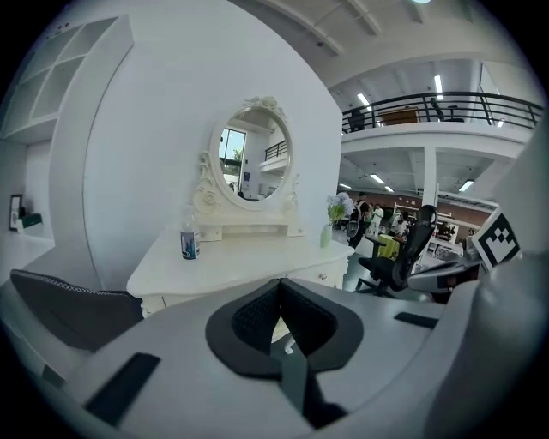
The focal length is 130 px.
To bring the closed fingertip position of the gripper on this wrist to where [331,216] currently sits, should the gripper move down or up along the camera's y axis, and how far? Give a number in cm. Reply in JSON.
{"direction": "up", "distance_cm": 5.7}

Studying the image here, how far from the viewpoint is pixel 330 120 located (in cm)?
101.7

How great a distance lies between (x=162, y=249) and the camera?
38.3 centimetres

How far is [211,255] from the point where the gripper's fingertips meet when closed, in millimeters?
412

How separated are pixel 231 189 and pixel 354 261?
8.501 ft

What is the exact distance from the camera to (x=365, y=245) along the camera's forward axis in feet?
10.19

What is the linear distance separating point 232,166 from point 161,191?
0.38m

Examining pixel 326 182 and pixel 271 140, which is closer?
pixel 271 140

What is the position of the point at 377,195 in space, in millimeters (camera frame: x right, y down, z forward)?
(4396, -943, 4909)

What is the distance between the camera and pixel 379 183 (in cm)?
447.9

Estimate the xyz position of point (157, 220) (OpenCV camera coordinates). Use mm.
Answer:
(-583, 18, 496)

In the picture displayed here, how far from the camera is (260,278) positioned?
0.38m

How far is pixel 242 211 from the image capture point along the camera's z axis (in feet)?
2.33

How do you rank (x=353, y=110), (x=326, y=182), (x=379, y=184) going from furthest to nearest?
(x=379, y=184)
(x=353, y=110)
(x=326, y=182)

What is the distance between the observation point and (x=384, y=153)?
7.910ft

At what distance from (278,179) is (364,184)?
221.98 inches

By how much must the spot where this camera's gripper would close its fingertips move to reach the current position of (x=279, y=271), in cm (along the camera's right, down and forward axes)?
(-0.3, 13.1, 31.0)

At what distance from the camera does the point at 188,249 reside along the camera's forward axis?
34.9cm

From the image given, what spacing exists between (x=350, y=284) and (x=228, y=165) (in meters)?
1.94

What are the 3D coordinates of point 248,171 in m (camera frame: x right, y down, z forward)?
(-0.170, -0.262, 0.716)

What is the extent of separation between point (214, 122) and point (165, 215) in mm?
528

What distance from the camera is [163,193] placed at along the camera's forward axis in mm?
495

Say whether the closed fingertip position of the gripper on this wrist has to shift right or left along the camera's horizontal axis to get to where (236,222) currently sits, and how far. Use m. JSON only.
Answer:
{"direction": "left", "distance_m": 0.208}

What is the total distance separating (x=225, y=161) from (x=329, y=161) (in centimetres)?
91.6

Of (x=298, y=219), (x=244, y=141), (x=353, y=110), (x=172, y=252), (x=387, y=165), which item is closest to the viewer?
(x=172, y=252)

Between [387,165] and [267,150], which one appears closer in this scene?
[267,150]
